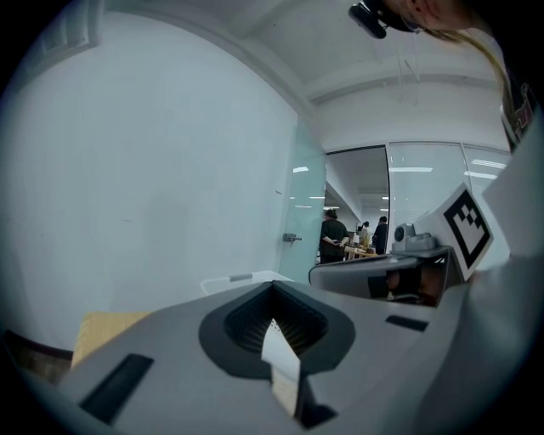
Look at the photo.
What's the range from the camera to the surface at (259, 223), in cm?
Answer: 103.0 cm
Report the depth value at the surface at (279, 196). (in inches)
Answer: 46.3 in
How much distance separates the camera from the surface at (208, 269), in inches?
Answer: 29.1 in
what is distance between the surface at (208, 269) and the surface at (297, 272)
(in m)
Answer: 0.985 m
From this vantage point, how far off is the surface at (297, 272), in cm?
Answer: 137.3 cm
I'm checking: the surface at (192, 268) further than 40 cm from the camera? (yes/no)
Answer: yes
